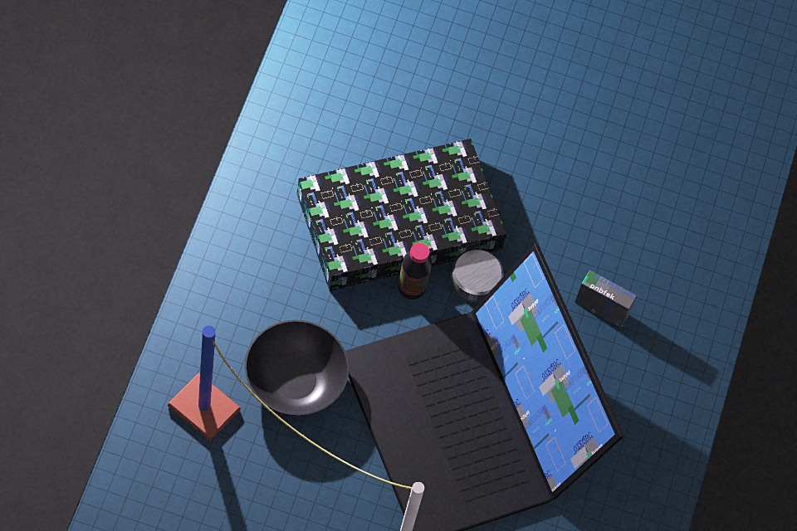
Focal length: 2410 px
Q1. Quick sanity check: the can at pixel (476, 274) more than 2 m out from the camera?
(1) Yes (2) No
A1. (1) Yes

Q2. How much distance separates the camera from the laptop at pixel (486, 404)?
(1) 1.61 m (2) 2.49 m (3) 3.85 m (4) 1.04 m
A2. (3) 3.85 m

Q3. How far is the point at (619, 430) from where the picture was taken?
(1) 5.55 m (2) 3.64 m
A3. (2) 3.64 m

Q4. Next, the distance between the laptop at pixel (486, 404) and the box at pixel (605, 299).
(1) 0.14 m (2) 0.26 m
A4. (2) 0.26 m

